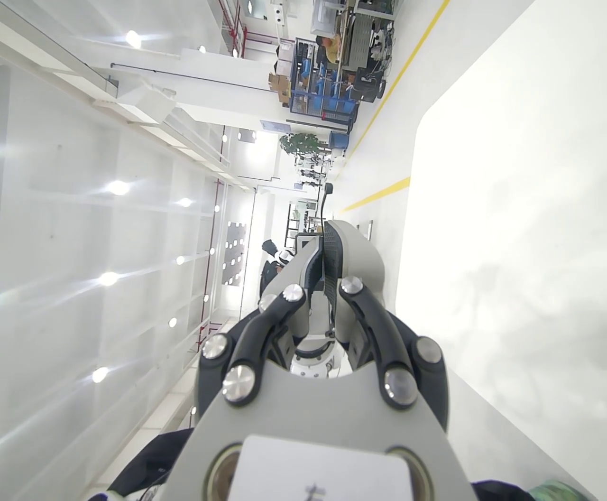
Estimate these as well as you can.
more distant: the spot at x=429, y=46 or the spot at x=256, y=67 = spot at x=256, y=67
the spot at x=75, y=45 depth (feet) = 13.0
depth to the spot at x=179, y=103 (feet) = 15.1
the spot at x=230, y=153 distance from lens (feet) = 25.7
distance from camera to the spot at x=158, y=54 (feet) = 14.6
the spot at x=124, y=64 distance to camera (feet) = 14.3
